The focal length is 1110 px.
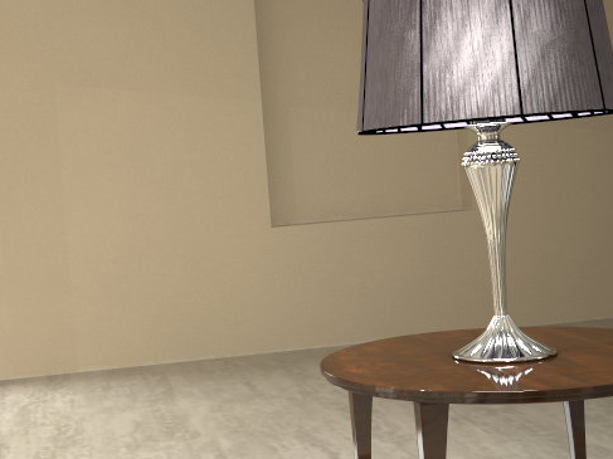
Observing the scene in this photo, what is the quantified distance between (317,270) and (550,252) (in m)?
1.21

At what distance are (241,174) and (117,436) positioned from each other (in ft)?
6.12

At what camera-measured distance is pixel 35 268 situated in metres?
5.15

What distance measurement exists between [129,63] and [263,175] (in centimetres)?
84

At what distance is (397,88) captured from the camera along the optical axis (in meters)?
1.95

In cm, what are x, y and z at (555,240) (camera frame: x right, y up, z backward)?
(124, -6, -581)

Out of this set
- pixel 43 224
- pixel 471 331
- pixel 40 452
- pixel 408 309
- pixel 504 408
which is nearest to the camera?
pixel 471 331

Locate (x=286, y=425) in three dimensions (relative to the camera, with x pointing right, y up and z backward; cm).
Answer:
(-7, -68, -388)

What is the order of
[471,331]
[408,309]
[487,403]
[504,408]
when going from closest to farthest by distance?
[487,403] < [471,331] < [504,408] < [408,309]

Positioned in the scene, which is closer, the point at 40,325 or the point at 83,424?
the point at 83,424

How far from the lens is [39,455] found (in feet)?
11.9

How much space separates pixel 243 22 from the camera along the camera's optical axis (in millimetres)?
5364

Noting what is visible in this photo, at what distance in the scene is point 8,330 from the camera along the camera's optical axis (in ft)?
16.8

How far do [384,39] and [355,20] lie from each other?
12.3 ft

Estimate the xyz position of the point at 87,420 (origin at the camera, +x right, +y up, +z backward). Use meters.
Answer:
(-0.82, -0.72, -4.13)

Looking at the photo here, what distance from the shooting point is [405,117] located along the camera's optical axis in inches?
76.1

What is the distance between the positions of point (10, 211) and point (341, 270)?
1632 millimetres

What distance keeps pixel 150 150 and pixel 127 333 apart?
89cm

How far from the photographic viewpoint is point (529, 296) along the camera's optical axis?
5780 millimetres

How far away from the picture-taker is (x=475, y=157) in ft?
6.78

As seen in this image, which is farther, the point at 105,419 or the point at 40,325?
the point at 40,325

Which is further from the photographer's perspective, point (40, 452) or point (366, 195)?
point (366, 195)

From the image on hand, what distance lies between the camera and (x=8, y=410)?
4.40 meters
